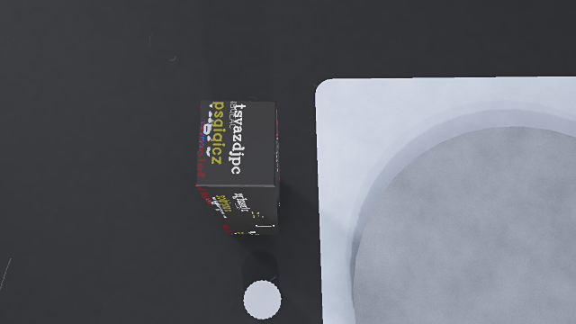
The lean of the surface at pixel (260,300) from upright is 90°.
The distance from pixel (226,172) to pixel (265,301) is 0.14m.
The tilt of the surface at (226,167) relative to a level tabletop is 0°.
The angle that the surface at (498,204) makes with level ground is 1°.
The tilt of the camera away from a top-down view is 17°.
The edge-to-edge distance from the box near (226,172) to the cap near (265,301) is 0.04m.
